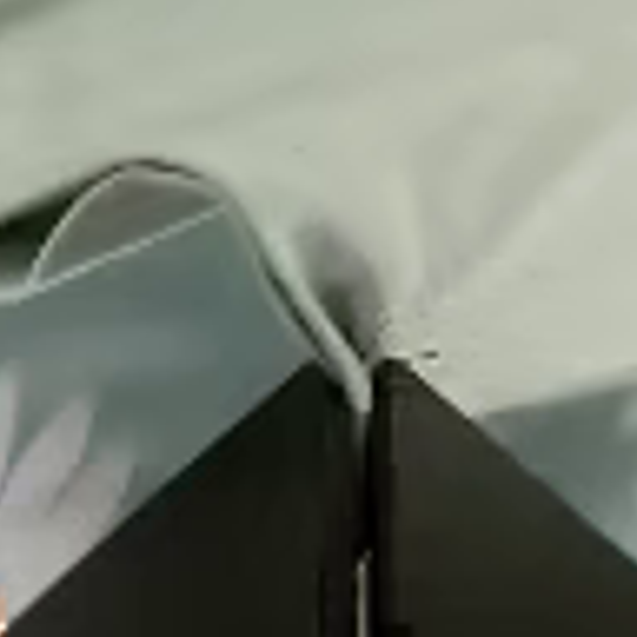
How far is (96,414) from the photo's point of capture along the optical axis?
349mm

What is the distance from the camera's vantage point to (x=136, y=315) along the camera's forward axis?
0.350 m

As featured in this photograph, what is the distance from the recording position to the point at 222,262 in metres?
0.364

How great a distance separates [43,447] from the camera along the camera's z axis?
340mm

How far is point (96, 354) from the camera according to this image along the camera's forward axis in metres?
0.345

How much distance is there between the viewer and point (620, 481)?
514 millimetres
